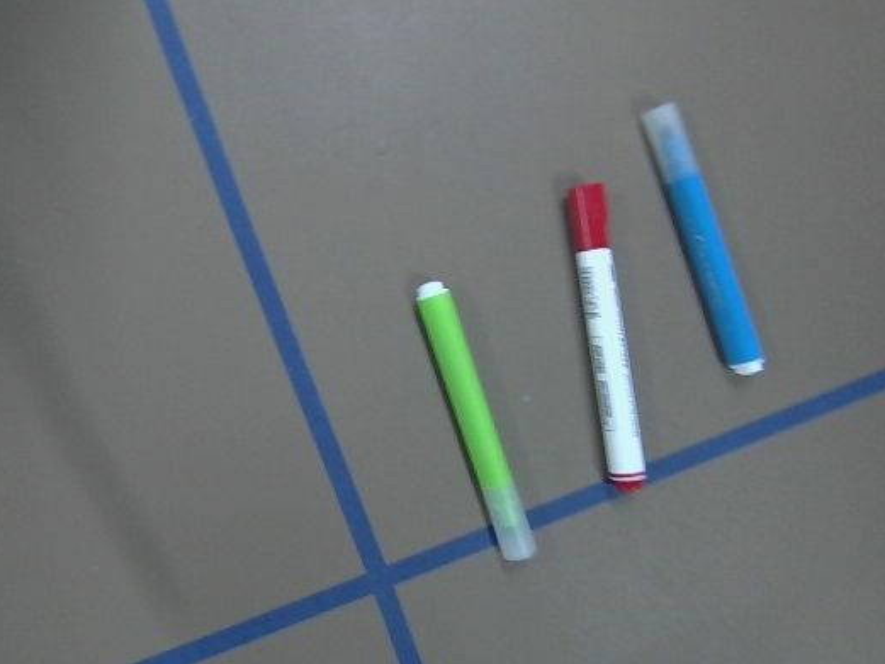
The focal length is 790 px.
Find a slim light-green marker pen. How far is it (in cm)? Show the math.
Pixel: (439, 313)
Edges: (428, 282), (522, 558)
Apparent size = √((522 − 428)² + (558 − 282)²) = 292 px
Real size ≈ 13.5 cm
Depth = focal length × real size ÷ apparent size = 790 × 13.5 ÷ 292 = 36.5 cm
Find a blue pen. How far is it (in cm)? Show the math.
Pixel: (688, 197)
Edges: (658, 108), (749, 375)
Apparent size = √((749 − 658)² + (375 − 108)²) = 282 px
Real size ≈ 13.4 cm
Depth = focal length × real size ÷ apparent size = 790 × 13.4 ÷ 282 = 37.5 cm
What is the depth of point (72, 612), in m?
0.357
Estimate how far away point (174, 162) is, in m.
0.363
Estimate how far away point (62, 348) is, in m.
0.358
